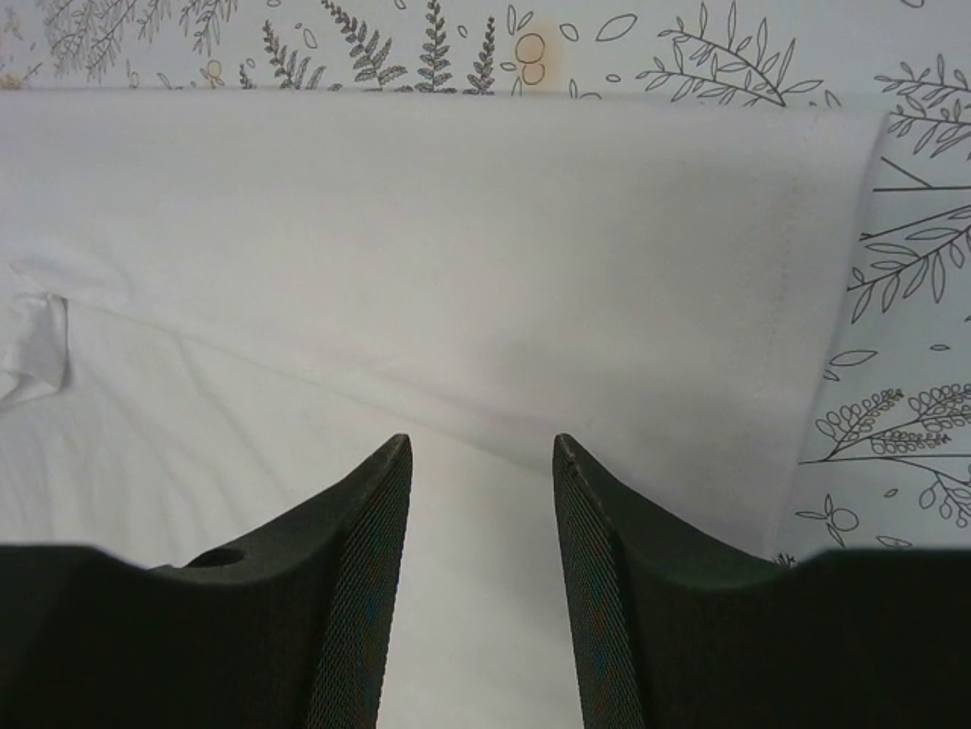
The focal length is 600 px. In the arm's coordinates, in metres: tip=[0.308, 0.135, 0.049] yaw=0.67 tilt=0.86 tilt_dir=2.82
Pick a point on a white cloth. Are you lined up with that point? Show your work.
White cloth: at (507, 274)
Going straight down, the gripper lands at: (547, 415)
Gap right in the image: about -0.014 m
Gap up in the image: about 0.042 m
Image right, in the arm's axes = (cos(yaw), sin(yaw)) = (cos(0.67), sin(0.67)) = (0.784, 0.621)
Image up, in the arm's axes = (-sin(yaw), cos(yaw)) = (-0.621, 0.784)
Move = gap right * image right + gap up * image up = -0.014 * (0.784, 0.621) + 0.042 * (-0.621, 0.784) = (-0.037, 0.024) m
Target = tip + move = (0.308, 0.135) + (-0.037, 0.024) = (0.271, 0.159) m
Length of the move = sqrt((-0.037)^2 + 0.024^2) = 0.044 m
Lined up (within 0.02 m)? 0.044 >= 0.02, so no
